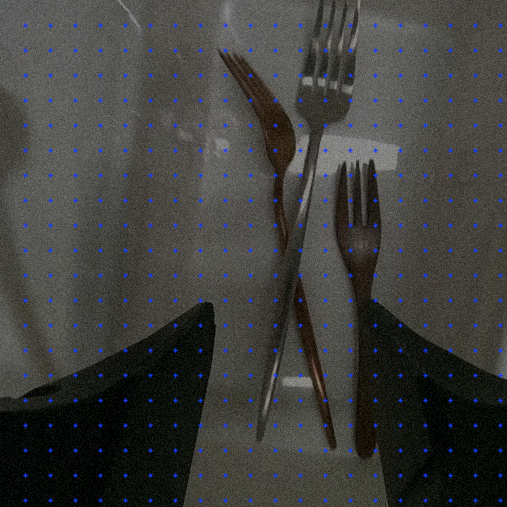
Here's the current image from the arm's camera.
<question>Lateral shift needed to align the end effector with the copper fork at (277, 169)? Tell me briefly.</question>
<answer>Roughly 0.7 cm left for the copper fork at (277, 169).</answer>
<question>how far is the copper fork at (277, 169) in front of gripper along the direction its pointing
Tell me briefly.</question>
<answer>Roughly 8.8 cm.</answer>
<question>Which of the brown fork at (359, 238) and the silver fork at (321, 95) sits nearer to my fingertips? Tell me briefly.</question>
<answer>closer: the brown fork</answer>
